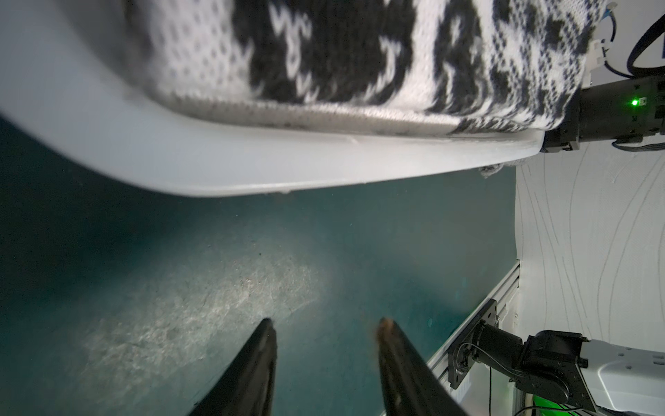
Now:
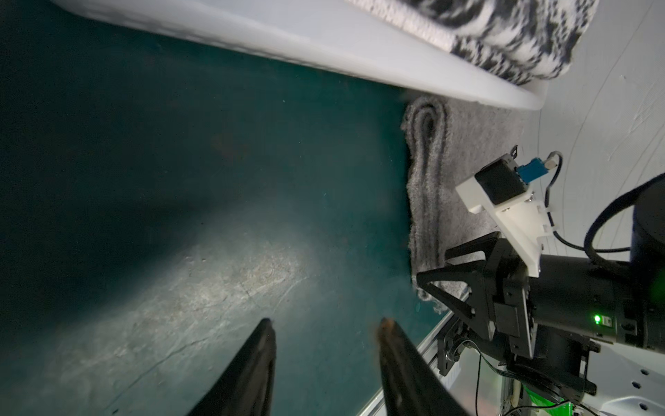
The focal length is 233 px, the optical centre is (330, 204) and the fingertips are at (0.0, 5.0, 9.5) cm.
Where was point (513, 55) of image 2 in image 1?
[510, 120]
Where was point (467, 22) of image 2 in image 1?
[472, 112]
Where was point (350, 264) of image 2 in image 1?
[370, 284]
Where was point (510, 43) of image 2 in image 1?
[507, 114]
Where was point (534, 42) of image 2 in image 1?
[528, 110]
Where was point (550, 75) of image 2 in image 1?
[545, 127]
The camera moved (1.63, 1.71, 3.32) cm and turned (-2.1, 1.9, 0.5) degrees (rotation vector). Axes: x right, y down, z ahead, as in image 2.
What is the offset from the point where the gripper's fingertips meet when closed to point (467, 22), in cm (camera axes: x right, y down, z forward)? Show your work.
Same point in image 1: (472, 112)
Lens distortion: small
Without the rotation = (472, 112) rotated by (2.1, -1.9, -0.5) degrees = (463, 103)
Shift in y = 103 − 22 = 81 px
Pixels from centre = 103 − 204 = -101 px
Depth = (focal length × move down − pixels from centre × move ahead) ÷ shift = (233 × 1.71 − (-101) × 3.32) ÷ 81 = (398.43 − (-335.32)) ÷ 81 = 733.75 ÷ 81 = 9.1 cm
Right of the camera ≈ 5.3 cm
Down from the camera ≈ -6.6 cm
From the fingertips = (right, down, depth) − fingertips = (5.3, -6.6, 9.1) − (0.0, 5.0, 9.5) = (5.3, -11.6, -0.4) cm
Between the fingers? no
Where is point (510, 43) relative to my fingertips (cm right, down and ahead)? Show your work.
Same point in image 1: (507, 114)
Lens distortion: small
Without the rotation = (507, 114) rotated by (2.1, -1.9, -0.5) degrees = (497, 105)
Shift in y = 105 − 43 = 62 px
Pixels from centre = 105 − 204 = -99 px
Depth = (focal length × move down − pixels from centre × move ahead) ÷ shift = (233 × 1.71 − (-99) × 3.32) ÷ 62 = (398.43 − (-328.68)) ÷ 62 = 727.11 ÷ 62 = 11.7 cm
Right of the camera ≈ 9.1 cm
Down from the camera ≈ -7.6 cm
From the fingertips = (right, down, depth) − fingertips = (9.1, -7.6, 11.7) − (0.0, 5.0, 9.5) = (9.1, -12.6, 2.2) cm
Between the fingers? no
